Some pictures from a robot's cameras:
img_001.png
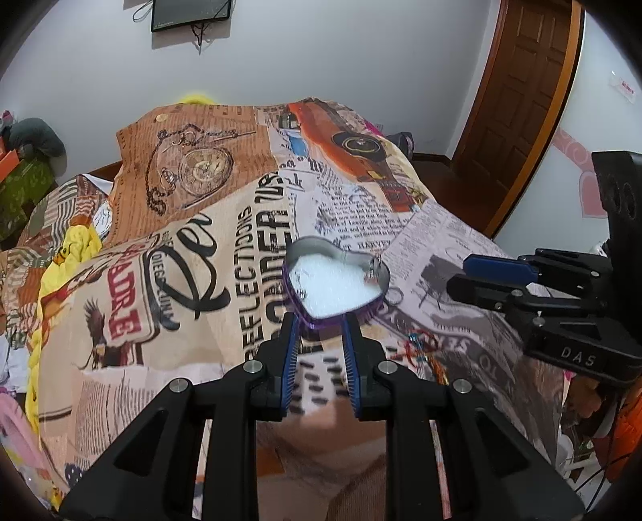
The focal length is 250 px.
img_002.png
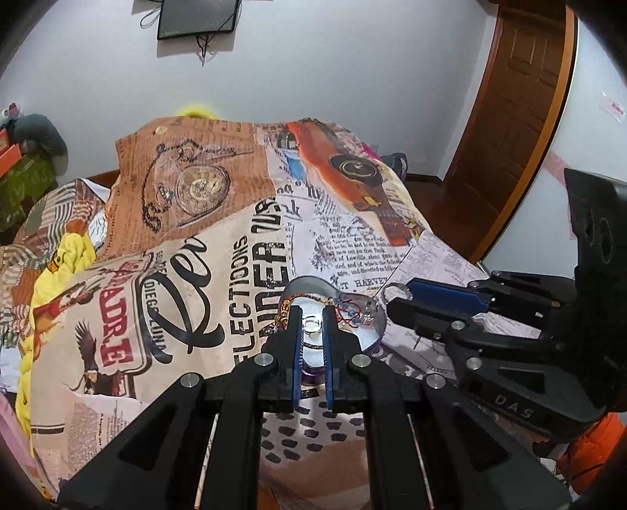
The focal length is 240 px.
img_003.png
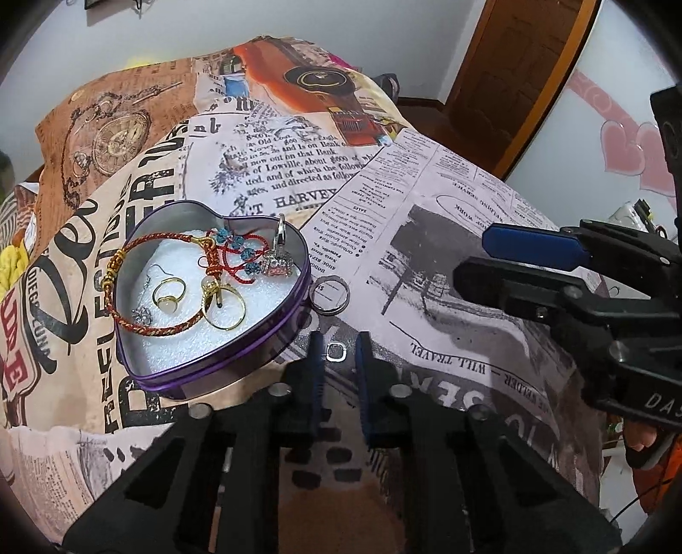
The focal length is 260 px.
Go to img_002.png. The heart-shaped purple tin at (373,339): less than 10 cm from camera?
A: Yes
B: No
B
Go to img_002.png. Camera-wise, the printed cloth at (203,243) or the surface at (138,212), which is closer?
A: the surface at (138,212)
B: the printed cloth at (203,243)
B
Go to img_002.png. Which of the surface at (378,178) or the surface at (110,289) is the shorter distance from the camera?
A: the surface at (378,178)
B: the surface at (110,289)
B
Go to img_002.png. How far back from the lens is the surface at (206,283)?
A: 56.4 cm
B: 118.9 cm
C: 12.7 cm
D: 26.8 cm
D
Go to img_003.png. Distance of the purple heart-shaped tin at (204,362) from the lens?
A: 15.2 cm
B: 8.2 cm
B
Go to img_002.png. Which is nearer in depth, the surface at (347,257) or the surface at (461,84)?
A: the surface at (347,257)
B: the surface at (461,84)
A
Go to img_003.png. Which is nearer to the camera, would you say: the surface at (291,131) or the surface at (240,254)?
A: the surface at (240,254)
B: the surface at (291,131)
A
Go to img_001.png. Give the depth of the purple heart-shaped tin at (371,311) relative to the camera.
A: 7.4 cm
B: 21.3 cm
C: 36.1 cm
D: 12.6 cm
B
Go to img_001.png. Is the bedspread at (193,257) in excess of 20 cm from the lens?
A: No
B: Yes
B
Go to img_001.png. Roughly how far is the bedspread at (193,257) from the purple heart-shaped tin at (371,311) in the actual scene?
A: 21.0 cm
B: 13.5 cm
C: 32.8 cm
A
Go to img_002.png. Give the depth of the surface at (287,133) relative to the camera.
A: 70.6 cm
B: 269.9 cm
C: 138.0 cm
A
